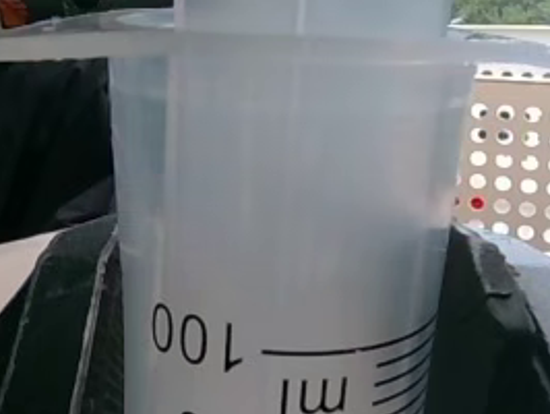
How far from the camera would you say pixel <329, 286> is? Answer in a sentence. It's roughly 7.7 cm from the lens.
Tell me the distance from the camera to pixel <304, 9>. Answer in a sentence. I'd estimate 7.1 cm.
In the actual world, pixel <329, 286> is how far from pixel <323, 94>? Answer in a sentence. It comes to 1.8 cm.
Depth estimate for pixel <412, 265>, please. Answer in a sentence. Its depth is about 8.0 cm.
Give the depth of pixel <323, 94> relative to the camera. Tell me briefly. 7.2 cm, roughly.
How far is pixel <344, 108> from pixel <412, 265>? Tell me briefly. Approximately 1.7 cm.
